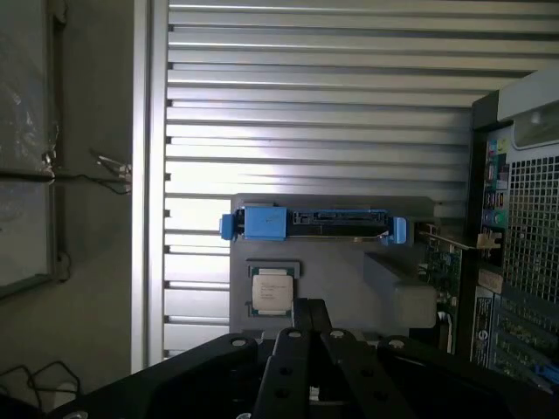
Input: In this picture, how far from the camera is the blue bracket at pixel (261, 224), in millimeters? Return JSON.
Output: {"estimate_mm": 216}
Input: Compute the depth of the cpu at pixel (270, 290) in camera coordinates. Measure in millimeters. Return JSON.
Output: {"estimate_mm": 361}
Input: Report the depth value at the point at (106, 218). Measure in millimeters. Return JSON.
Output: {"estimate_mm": 1224}
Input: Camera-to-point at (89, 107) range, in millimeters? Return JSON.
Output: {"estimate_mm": 1178}
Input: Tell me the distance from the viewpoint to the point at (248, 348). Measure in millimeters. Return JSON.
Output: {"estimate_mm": 101}
